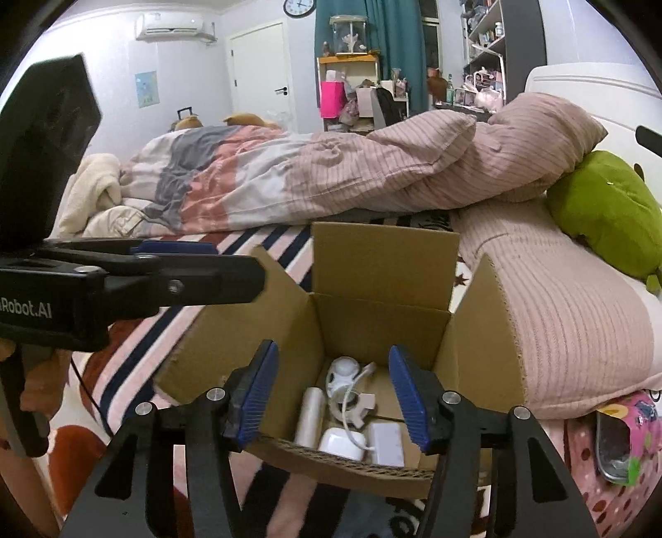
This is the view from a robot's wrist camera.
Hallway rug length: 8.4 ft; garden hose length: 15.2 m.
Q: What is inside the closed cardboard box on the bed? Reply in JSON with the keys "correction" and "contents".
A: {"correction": "The cardboard box is open, not closed.", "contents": "several white items, including one with a white cable"}
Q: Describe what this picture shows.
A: A black gripper with blue pads reaches towards some white items in a box on a bed with striped bedding, with a wall clock, an air conditioner and shelves in the room behind.
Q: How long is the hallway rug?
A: The hallway rug is 8.4 ft long.
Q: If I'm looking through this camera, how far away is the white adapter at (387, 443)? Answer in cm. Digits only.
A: 19.9
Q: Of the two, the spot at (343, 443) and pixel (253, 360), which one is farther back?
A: spot at (343, 443)
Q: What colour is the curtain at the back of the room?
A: Teal
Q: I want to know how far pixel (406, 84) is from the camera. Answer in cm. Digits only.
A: 186.1
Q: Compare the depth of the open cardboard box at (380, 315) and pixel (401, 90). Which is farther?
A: pixel (401, 90)
